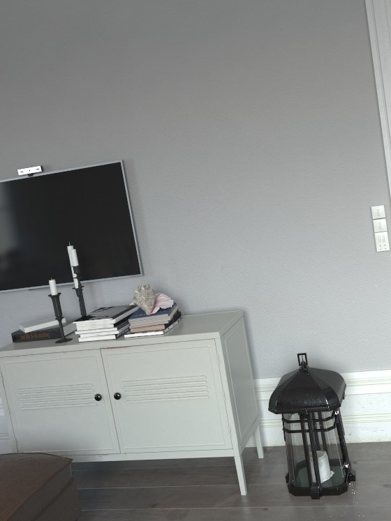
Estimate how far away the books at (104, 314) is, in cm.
296.0
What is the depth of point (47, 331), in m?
3.12
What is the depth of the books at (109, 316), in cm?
296.3
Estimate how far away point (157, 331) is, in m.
2.91
